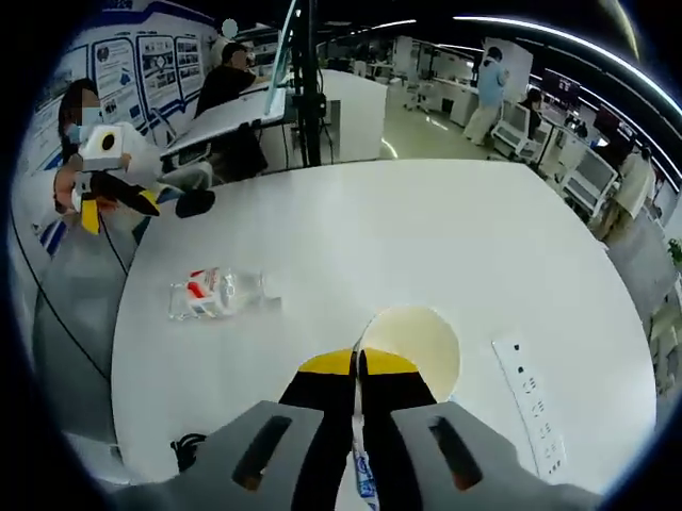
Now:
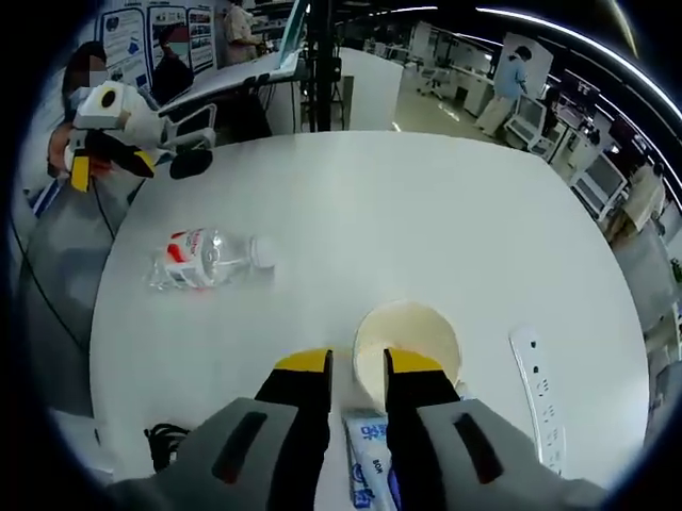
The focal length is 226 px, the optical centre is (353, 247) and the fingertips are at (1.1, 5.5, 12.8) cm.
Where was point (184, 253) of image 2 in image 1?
[204, 290]
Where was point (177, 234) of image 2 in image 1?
[195, 273]
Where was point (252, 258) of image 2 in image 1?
[262, 290]
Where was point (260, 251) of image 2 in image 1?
[269, 285]
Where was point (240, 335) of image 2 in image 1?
[256, 355]
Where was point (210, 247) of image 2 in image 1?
[226, 283]
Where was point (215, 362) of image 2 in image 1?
[232, 380]
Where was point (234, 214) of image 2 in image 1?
[242, 250]
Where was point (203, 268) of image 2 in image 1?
[221, 301]
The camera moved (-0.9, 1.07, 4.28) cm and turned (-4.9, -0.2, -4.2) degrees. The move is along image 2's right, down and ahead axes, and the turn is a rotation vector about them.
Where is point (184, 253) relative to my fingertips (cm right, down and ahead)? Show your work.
In image 1: (204, 290)
Lens distortion: too large to triangulate
Estimated depth ≈ 16.8 cm
Right of the camera ≈ -15.9 cm
Down from the camera ≈ 0.6 cm
Offset = (right, down, depth) - fingertips = (-15.9, 0.6, 16.8) - (1.1, 5.5, 12.8) = (-17.0, -4.9, 4.0) cm
Would closing now pinch that exact spot? no
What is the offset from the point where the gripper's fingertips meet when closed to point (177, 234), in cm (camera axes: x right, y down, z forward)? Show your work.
In image 1: (195, 273)
Lens distortion: too large to triangulate
Estimated depth ≈ 18.1 cm
Right of the camera ≈ -18.4 cm
Down from the camera ≈ -1.3 cm
Offset = (right, down, depth) - fingertips = (-18.4, -1.3, 18.1) - (1.1, 5.5, 12.8) = (-19.5, -6.8, 5.3) cm
Would closing now pinch that exact spot? no
